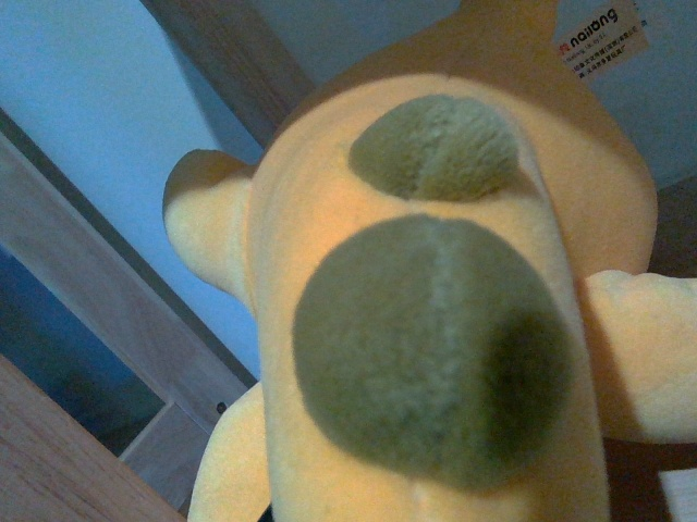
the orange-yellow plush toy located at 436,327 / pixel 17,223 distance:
459 mm.
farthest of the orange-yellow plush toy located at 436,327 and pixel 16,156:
Pixel 16,156.
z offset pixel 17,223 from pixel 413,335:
329 mm.
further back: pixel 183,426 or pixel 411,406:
Pixel 183,426.
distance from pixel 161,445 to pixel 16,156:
309 mm.
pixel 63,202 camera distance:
423 mm.
